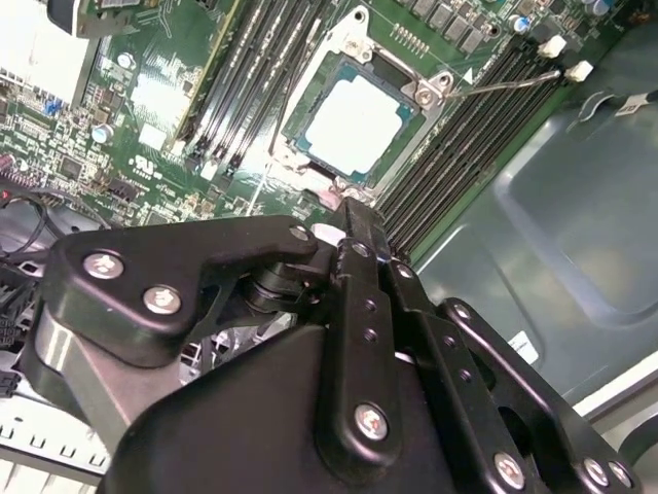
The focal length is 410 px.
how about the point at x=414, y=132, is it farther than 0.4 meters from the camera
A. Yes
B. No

B. No

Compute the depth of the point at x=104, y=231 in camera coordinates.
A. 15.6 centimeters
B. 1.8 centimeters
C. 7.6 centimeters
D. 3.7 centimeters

C. 7.6 centimeters

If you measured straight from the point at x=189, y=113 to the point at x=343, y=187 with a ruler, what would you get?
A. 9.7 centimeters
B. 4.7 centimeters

A. 9.7 centimeters

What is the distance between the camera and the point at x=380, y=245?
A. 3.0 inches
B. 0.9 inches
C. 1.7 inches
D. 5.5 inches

D. 5.5 inches

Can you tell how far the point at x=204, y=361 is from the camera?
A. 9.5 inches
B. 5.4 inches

A. 9.5 inches

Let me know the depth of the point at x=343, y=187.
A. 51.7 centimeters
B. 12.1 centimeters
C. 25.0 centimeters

C. 25.0 centimeters

